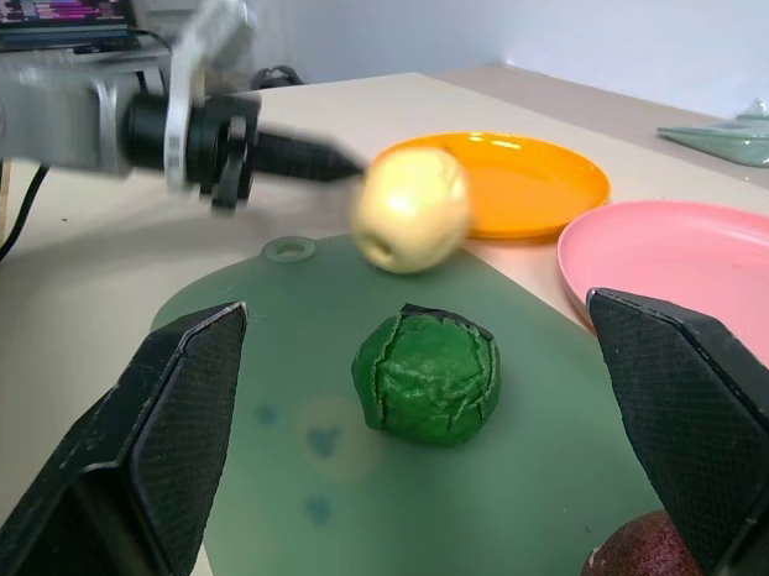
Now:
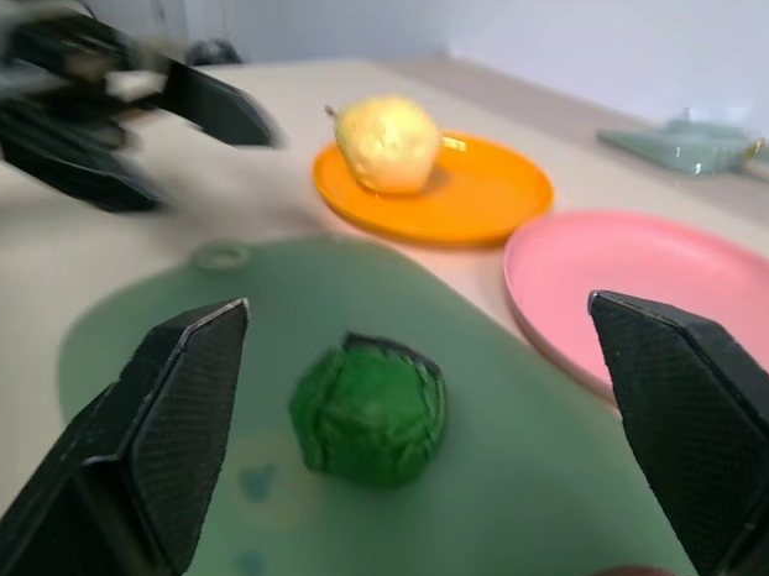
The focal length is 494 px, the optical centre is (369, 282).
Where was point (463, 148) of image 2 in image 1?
[516, 149]
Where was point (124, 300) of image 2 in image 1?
[202, 288]
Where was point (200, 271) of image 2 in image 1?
[269, 263]
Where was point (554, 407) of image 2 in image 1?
[610, 381]
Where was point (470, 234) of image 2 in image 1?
[524, 225]
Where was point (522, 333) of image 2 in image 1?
[577, 314]
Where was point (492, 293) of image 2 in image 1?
[547, 279]
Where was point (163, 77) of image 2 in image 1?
moved
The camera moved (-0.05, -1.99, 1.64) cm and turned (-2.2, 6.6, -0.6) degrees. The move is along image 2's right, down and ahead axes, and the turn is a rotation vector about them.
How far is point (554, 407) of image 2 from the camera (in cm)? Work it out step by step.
Match in image 1: (610, 381)
Lens distortion: small
With the camera's turn undone = (610, 381) rotated by (2.2, -6.6, 0.6) degrees = (541, 359)
Parallax in y = 359 - 407 = -48 px
Pixels from centre = 359 - 282 = 77 px
Depth = (focal length * move down - pixels from centre * move ahead) / parallax = (494 * (-1.99) - 77 * 1.64) / (-48) = (-983.06 - 126.28) / (-48) = -1109.34 / (-48) = 23.1 cm
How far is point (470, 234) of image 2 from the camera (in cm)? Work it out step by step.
Match in image 1: (524, 225)
Lens distortion: small
With the camera's turn undone = (524, 225) rotated by (2.2, -6.6, 0.6) degrees = (465, 209)
Parallax in y = 209 - 234 = -25 px
Pixels from centre = 209 - 282 = -73 px
Depth = (focal length * move down - pixels from centre * move ahead) / parallax = (494 * (-1.99) - (-73) * 1.64) / (-25) = (-983.06 - (-119.72)) / (-25) = -863.34 / (-25) = 34.5 cm
